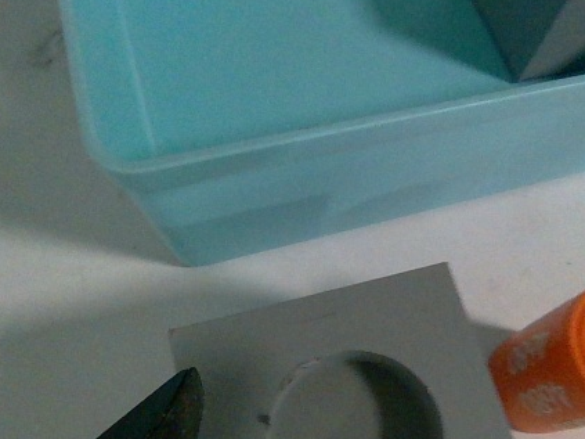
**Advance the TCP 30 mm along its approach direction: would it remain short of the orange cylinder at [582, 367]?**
Yes

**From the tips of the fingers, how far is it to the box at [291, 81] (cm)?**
23.3 cm

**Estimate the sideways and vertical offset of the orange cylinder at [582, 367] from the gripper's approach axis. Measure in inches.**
Right 2.4 in, down 1.9 in

